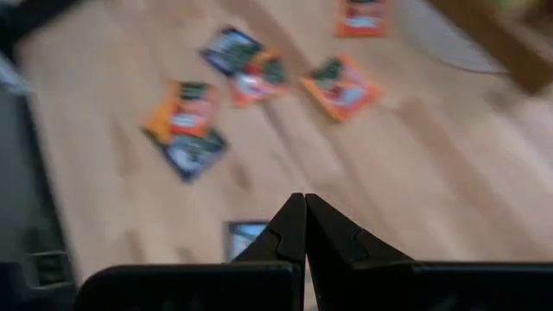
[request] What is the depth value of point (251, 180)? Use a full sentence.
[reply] The range from the camera to point (251, 180) is 0.342 m.
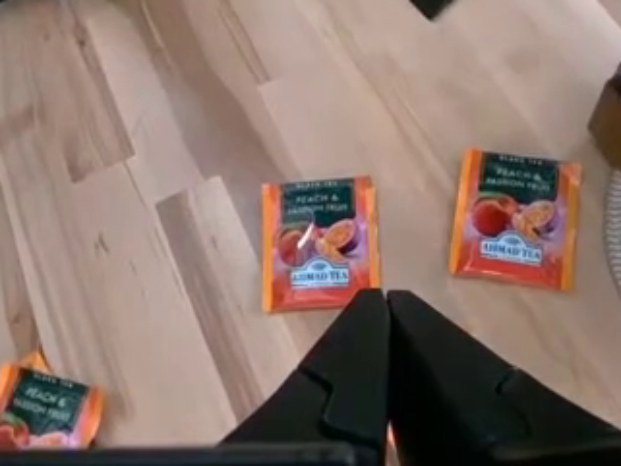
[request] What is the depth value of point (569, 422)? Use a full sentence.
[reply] The range from the camera to point (569, 422) is 0.061 m.
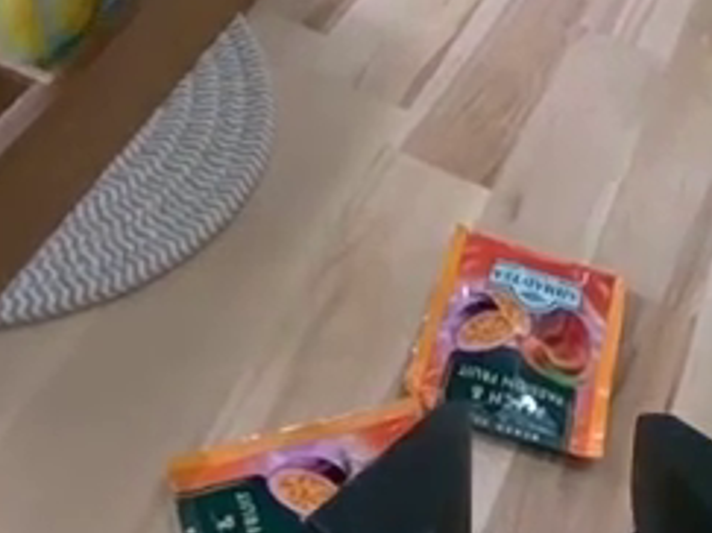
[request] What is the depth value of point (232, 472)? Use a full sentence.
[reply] The range from the camera to point (232, 472) is 0.273 m.
